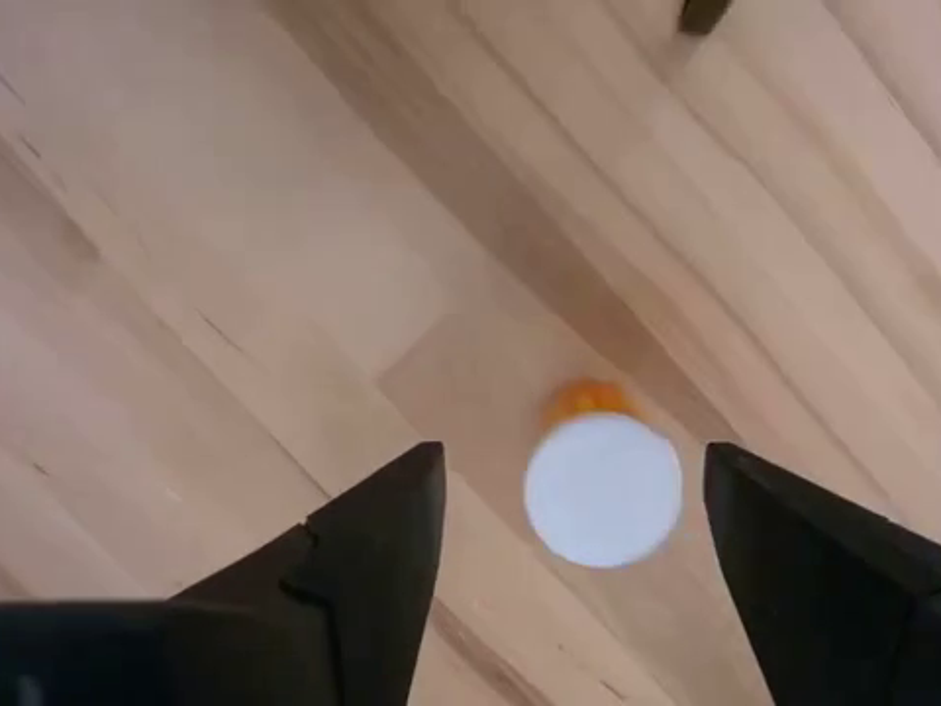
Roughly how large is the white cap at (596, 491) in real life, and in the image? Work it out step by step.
True size: about 4.4 cm
Edges: (526, 491), (681, 491)
Size in pixels = 681 - 526 = 155 px
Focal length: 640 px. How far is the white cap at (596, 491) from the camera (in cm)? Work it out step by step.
Distance = focal length * true size / size in pixels = 640 * 4.4 / 155 = 18.2 cm
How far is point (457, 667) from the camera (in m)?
0.267
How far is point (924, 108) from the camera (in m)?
0.218
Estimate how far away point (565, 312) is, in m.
0.238
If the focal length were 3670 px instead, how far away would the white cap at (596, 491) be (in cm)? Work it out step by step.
Distance = focal length * true size / size in pixels = 3670 * 4.4 / 155 = 104.2 cm
